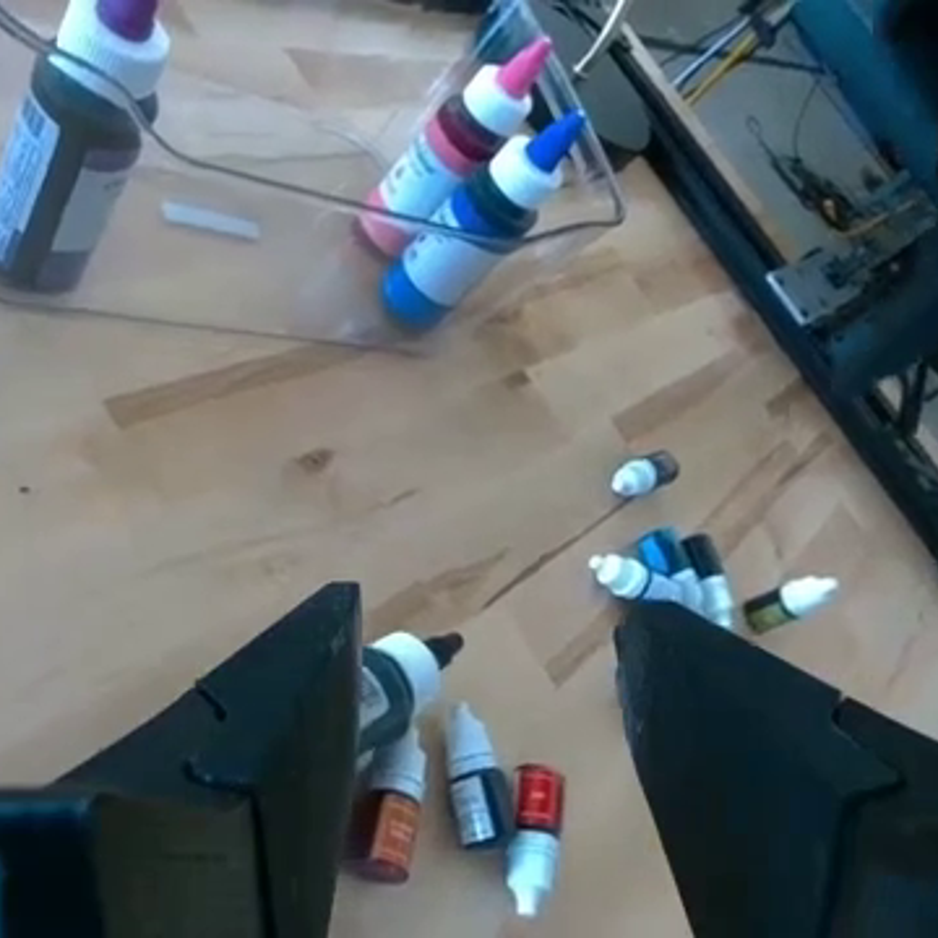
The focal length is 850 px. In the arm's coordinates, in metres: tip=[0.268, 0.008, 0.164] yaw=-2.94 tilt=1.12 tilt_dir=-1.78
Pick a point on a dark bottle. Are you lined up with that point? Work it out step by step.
Dark bottle: at (76, 139)
Where the gripper would land, going straight down: (35, 862)
Offset right in the image ≈ -0.060 m (measured parallel to the ground, though from here the point appears right of the landing spot)
Offset up in the image ≈ 0.187 m
Image right, in the arm's axes = (cos(yaw), sin(yaw)) = (cos(-2.94), sin(-2.94)) = (-0.980, -0.200)
Image up, in the arm's axes = (-sin(yaw), cos(yaw)) = (0.200, -0.980)
Move = offset right × image right + offset up × image up = -0.060 × (-0.980, -0.200) + 0.187 × (0.200, -0.980) = (0.096, -0.171) m
Goal = tip + move = (0.268, 0.008) + (0.096, -0.171) = (0.364, -0.163) m
Distance to move = √(0.096² + (-0.171)²) = 0.196 m
Lined up (within 0.02 m)? 0.196 ≥ 0.02, so no
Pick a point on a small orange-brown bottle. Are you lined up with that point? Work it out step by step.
Small orange-brown bottle: at (389, 809)
Where the gripper would land, going straight down: (35, 862)
Offset right in the image ≈ 0.098 m
Offset up in the image ≈ 0.026 m
Image right, in the arm's axes = (cos(yaw), sin(yaw)) = (cos(-2.94), sin(-2.94)) = (-0.980, -0.200)
Image up, in the arm's axes = (-sin(yaw), cos(yaw)) = (0.200, -0.980)
Move = offset right × image right + offset up × image up = 0.098 × (-0.980, -0.200) + 0.026 × (0.200, -0.980) = (-0.091, -0.045) m
Goal = tip + move = (0.268, 0.008) + (-0.091, -0.045) = (0.177, -0.037) m
Distance to move = √((-0.091)² + (-0.045)²) = 0.102 m
Lined up (within 0.02 m)? 0.102 ≥ 0.02, so no
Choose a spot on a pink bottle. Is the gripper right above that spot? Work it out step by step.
Pink bottle: at (480, 115)
Where the gripper would land, going straight down: (35, 862)
Offset right in the image ≈ 0.079 m
Offset up in the image ≈ 0.299 m
Image right, in the arm's axes = (cos(yaw), sin(yaw)) = (cos(-2.94), sin(-2.94)) = (-0.980, -0.200)
Image up, in the arm's axes = (-sin(yaw), cos(yaw)) = (0.200, -0.980)
Move = offset right × image right + offset up × image up = 0.079 × (-0.980, -0.200) + 0.299 × (0.200, -0.980) = (-0.018, -0.309) m
Goal = tip + move = (0.268, 0.008) + (-0.018, -0.309) = (0.250, -0.301) m
Distance to move = √((-0.018)² + (-0.309)²) = 0.310 m
Lined up (within 0.02 m)? 0.310 ≥ 0.02, so no
